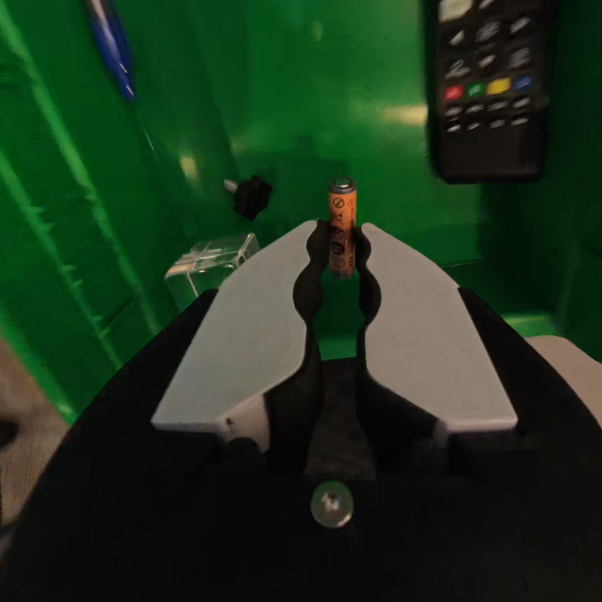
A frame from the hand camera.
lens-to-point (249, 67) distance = 15.9 cm
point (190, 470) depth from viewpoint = 6.3 cm
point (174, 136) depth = 18.3 cm
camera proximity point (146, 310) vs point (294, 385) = Point (294, 385)
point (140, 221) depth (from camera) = 18.1 cm
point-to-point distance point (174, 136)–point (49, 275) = 8.8 cm
